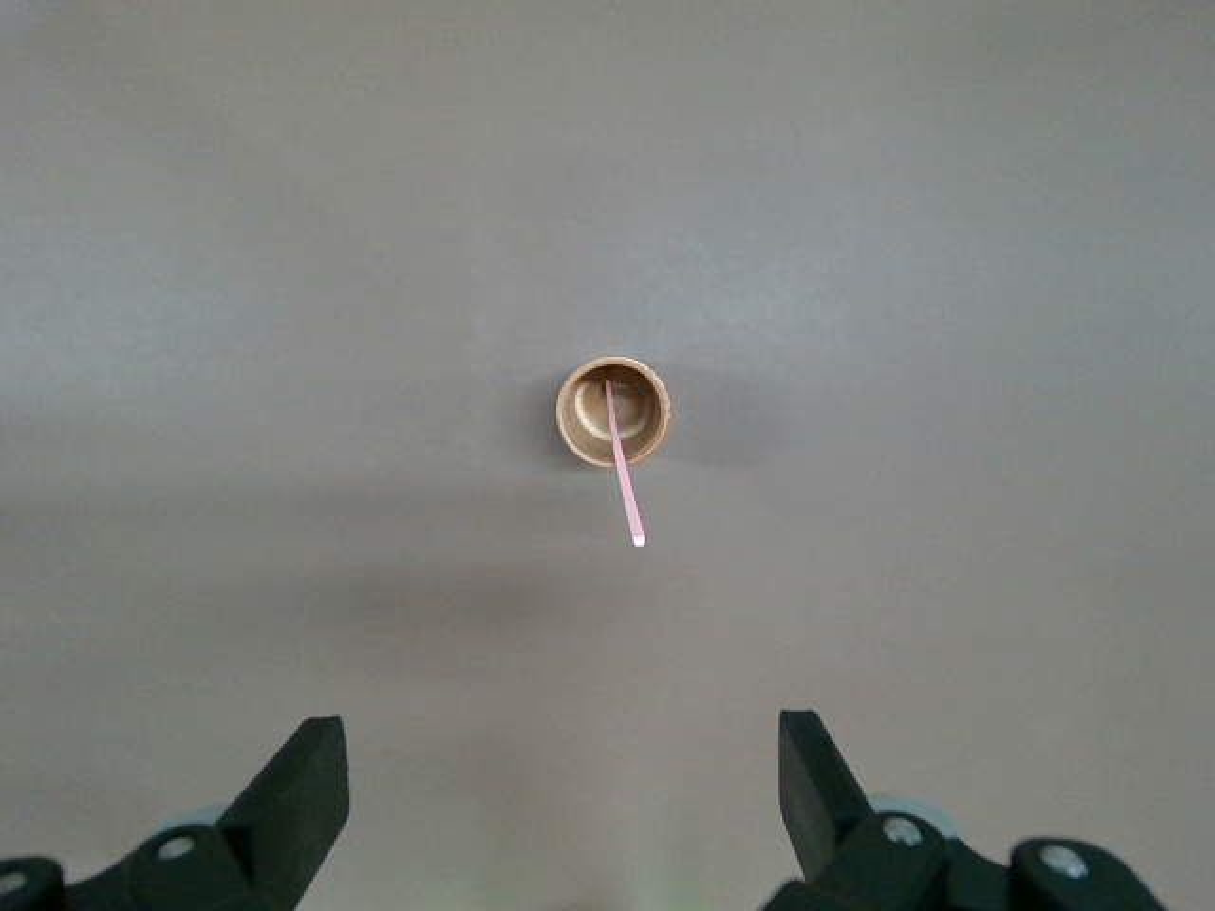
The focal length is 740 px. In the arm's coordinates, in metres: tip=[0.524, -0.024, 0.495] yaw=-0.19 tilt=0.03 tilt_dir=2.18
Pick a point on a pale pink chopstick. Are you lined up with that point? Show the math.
Pale pink chopstick: at (617, 450)
Going straight down, the gripper lands at: (606, 471)
Error right in the picture ≈ 0.011 m
Error up in the picture ≈ 0.027 m
Picture right, in the arm's axes = (cos(yaw), sin(yaw)) = (cos(-0.19), sin(-0.19)) = (0.982, -0.189)
Picture up, in the arm's axes = (-sin(yaw), cos(yaw)) = (0.189, 0.982)
Move = error right × picture right + error up × picture up = 0.011 × (0.982, -0.189) + 0.027 × (0.189, 0.982) = (0.016, 0.024) m
Goal = tip + move = (0.524, -0.024) + (0.016, 0.024) = (0.540, 0.000) m
Distance to move = √(0.016² + 0.024²) = 0.029 m
Lined up (within 0.02 m)? 0.029 ≥ 0.02, so no
